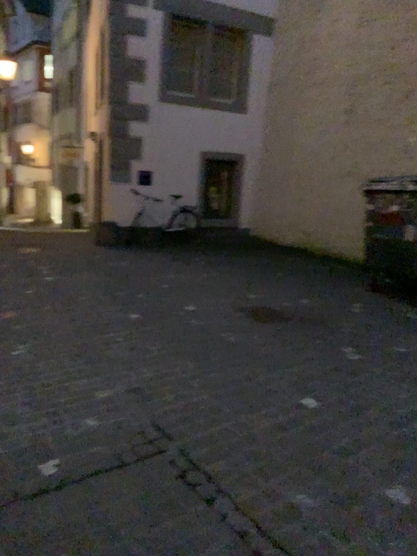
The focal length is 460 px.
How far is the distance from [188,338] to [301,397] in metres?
1.23

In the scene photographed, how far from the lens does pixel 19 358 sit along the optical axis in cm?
330

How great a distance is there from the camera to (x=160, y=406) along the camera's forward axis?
2752 millimetres

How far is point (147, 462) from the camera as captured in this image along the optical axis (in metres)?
2.21

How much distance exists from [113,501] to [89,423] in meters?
0.66

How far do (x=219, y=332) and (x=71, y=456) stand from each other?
1.95 m

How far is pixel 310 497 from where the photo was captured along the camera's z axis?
6.60 feet

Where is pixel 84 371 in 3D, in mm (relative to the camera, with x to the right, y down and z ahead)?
(-836, 677, 3162)

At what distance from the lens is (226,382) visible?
10.0ft

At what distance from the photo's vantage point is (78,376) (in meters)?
3.09

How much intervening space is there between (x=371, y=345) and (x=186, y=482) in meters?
2.13

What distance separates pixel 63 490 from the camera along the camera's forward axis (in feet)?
6.44

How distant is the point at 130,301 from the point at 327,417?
8.91ft

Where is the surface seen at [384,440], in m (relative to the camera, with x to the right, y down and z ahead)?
(0.92, 0.88, 2.41)

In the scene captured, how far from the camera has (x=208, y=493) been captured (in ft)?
6.66

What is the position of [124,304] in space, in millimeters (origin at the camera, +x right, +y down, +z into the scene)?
(-860, 330, 4766)

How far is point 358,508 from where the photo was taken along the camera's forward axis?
1.94 m

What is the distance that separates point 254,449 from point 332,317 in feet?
7.57
